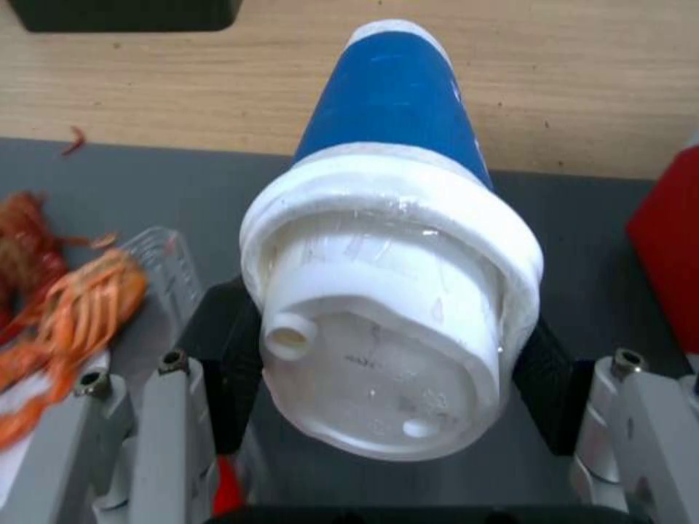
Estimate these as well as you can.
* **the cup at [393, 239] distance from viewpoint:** 0.08 m
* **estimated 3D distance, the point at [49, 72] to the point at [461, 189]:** 0.43 m
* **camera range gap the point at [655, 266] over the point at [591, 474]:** 0.11 m
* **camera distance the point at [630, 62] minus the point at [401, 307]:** 0.24 m
